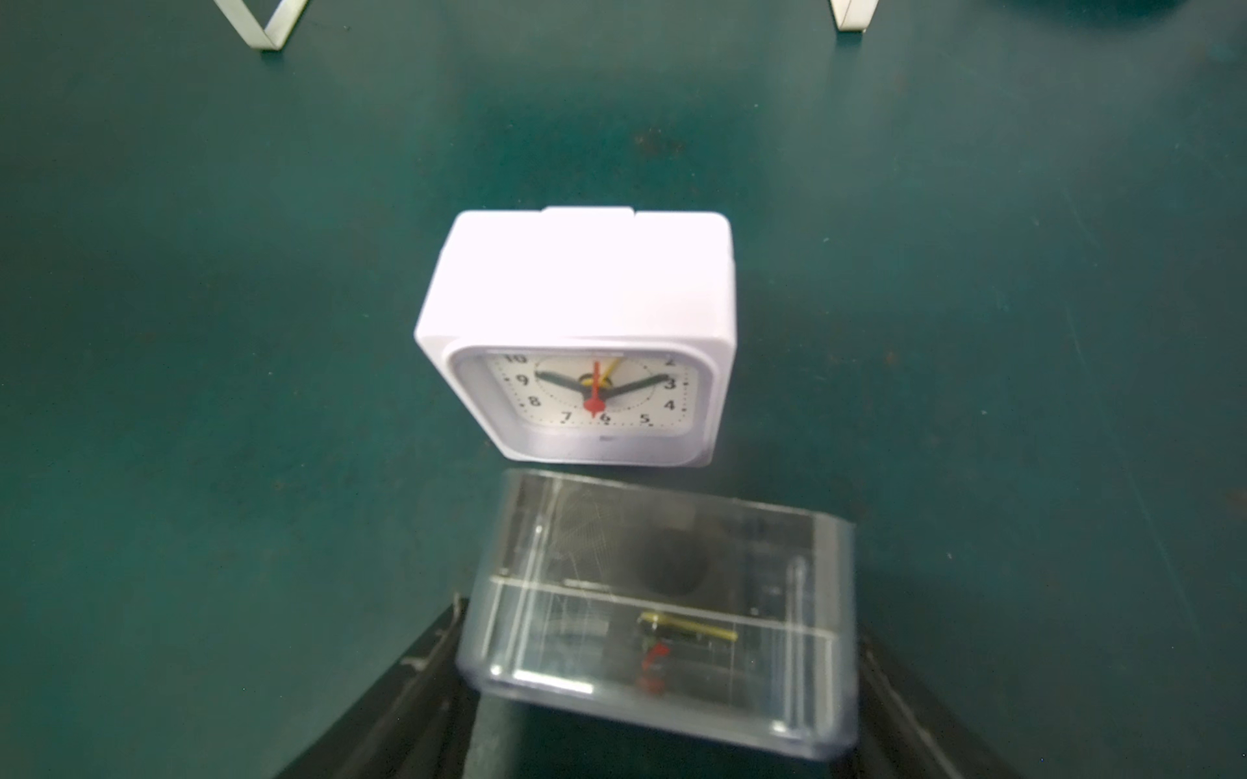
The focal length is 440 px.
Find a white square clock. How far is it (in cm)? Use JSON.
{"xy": [579, 322], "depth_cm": 8.3}
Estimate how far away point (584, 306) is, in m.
0.084
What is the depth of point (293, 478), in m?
0.135
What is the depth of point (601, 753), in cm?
10.5
